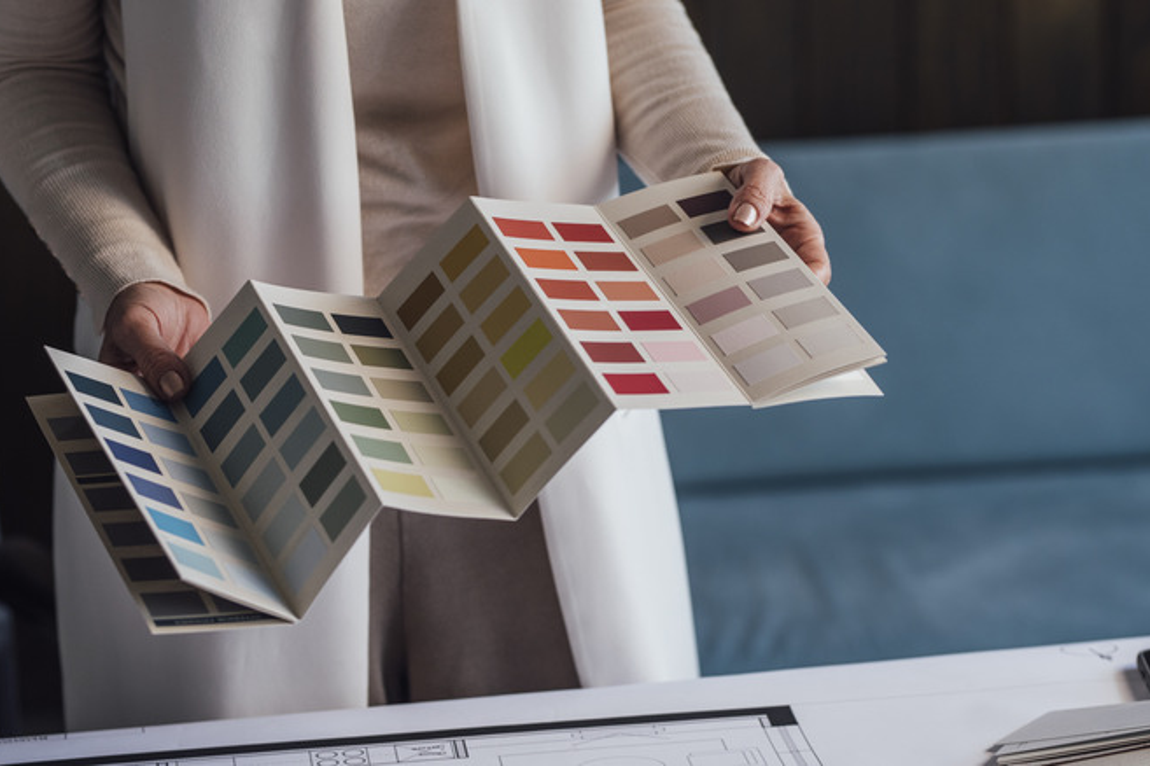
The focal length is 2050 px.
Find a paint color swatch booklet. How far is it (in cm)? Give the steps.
Location: (431, 390)
Opposite edges: (88, 509), (802, 264)
Size in pixels = √((802 − 88)² + (509 − 264)²) = 755 px
True size ≈ 52.0 cm
Depth = focal length × true size ÷ size in pixels = 2050 × 52.0 ÷ 755 = 141.2 cm
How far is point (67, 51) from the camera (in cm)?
166.5
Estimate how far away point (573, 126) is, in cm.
171.3
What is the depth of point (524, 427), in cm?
138.2
